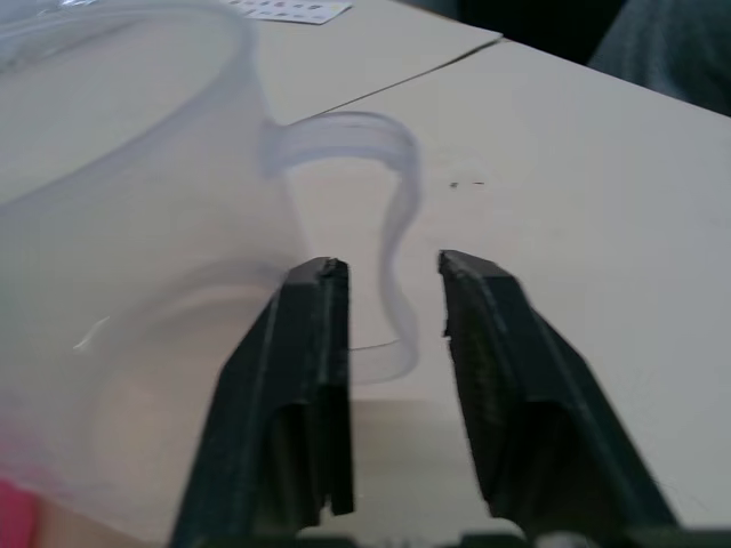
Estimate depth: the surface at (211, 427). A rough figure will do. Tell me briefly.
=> Relative to the camera, the surface at (211, 427) sits at a depth of 6 centimeters.
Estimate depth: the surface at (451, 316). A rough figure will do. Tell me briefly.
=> Relative to the camera, the surface at (451, 316) sits at a depth of 9 centimeters.
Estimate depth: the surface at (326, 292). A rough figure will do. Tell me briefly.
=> Relative to the camera, the surface at (326, 292) sits at a depth of 7 centimeters.
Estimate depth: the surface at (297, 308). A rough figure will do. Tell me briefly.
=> Relative to the camera, the surface at (297, 308) sits at a depth of 7 centimeters.
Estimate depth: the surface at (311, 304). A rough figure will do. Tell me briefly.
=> Relative to the camera, the surface at (311, 304) sits at a depth of 7 centimeters.
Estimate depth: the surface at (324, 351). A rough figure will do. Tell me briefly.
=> Relative to the camera, the surface at (324, 351) sits at a depth of 6 centimeters.
